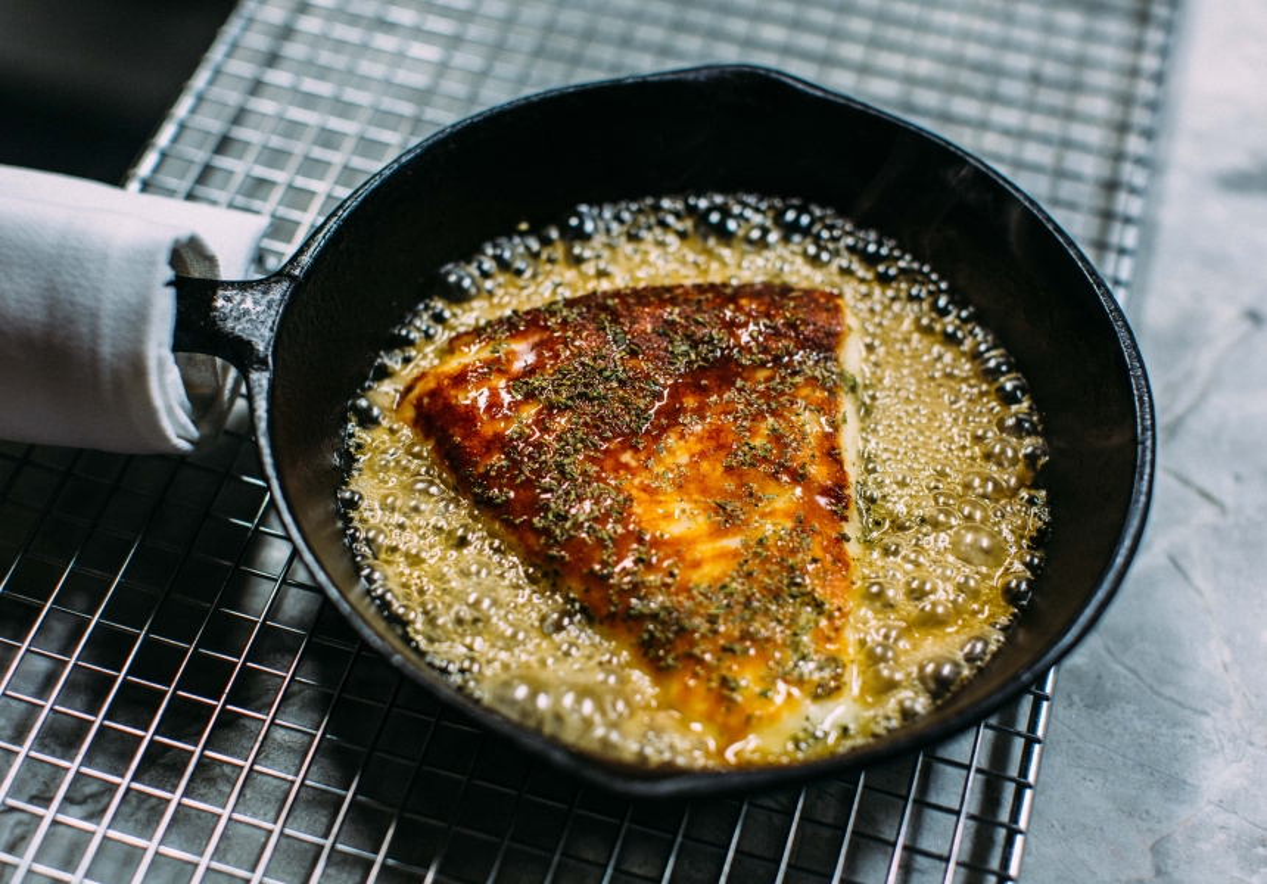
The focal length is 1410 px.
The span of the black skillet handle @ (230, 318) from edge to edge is 23 mm.
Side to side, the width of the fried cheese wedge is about 91 mm.
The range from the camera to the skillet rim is 275 mm.
